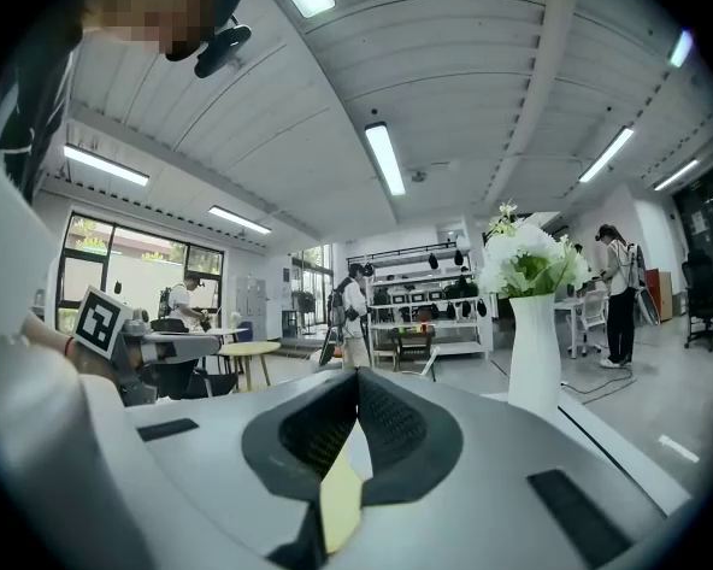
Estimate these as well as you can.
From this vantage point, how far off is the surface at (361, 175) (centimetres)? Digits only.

236.0

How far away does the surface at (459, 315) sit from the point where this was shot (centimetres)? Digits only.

281.0

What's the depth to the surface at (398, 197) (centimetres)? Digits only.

299.5

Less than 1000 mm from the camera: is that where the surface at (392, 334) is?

No

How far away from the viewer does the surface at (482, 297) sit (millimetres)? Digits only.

2685

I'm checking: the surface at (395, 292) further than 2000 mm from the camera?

Yes

